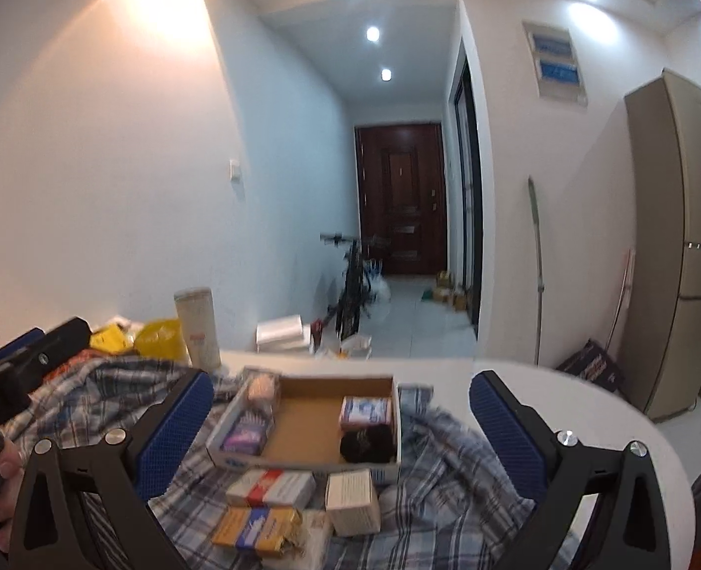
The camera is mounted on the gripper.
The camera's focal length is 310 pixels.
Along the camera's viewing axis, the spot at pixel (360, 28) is 168 centimetres out.
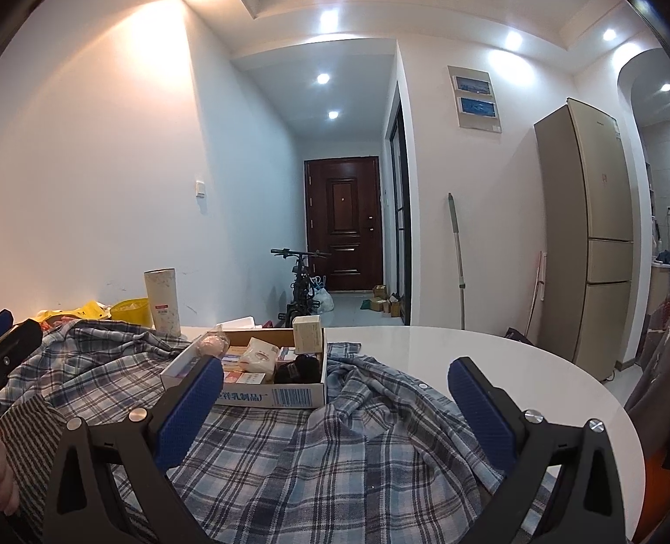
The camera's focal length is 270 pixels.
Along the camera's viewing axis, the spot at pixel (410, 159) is 160 centimetres out.
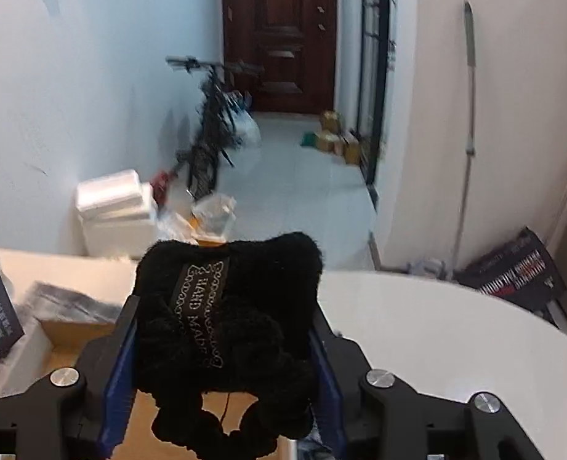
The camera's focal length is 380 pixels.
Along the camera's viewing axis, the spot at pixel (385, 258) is 161 centimetres out.
